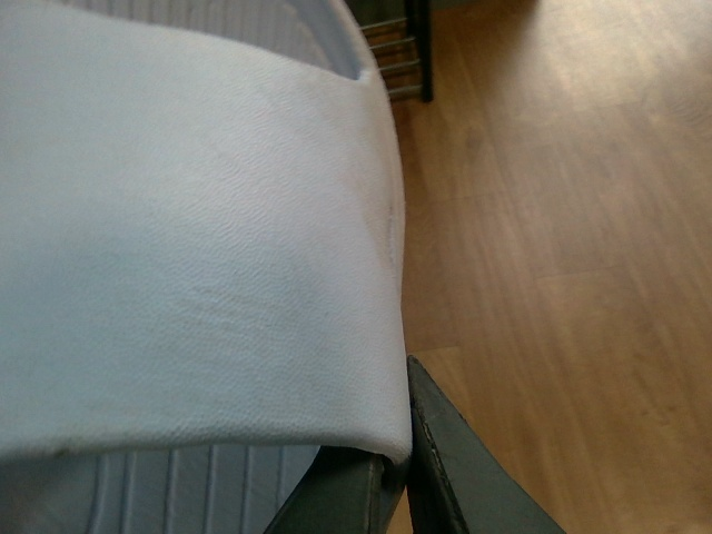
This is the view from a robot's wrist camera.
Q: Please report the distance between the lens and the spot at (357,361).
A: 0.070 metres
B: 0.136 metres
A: A
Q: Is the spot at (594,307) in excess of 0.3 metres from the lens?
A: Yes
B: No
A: A
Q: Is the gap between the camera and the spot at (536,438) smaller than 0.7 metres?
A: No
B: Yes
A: B
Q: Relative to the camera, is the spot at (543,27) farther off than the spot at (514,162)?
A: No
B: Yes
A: B
